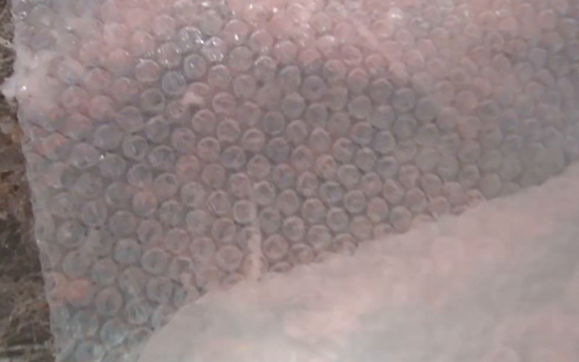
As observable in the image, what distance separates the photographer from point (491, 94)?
195mm

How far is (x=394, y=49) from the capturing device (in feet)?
0.610

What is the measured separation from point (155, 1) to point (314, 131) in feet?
0.277

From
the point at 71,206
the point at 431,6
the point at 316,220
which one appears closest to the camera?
the point at 71,206

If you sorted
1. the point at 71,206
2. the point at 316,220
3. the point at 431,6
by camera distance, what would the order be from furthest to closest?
the point at 431,6, the point at 316,220, the point at 71,206

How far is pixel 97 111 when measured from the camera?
0.497ft

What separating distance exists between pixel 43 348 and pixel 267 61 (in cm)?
13.8

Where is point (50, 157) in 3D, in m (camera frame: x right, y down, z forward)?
(-0.094, -0.009, 0.145)

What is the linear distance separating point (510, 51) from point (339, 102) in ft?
0.287

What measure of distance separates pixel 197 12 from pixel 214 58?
2.0cm

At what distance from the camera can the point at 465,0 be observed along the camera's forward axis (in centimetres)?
19.8

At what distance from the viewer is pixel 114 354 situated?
143 millimetres

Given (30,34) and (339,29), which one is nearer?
(30,34)

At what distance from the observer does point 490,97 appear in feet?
0.639

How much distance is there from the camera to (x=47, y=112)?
14.7 cm

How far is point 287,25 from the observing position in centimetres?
17.6

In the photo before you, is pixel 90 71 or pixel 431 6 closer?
pixel 90 71

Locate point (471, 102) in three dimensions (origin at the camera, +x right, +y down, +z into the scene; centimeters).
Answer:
(8.0, -3.3, 19.2)

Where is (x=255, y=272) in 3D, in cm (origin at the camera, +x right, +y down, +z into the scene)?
(-1.5, 3.4, 15.9)

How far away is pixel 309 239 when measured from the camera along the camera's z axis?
167 millimetres

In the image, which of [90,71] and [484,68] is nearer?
[90,71]

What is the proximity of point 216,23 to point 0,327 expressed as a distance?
14.1 cm

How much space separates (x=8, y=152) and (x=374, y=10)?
0.164m
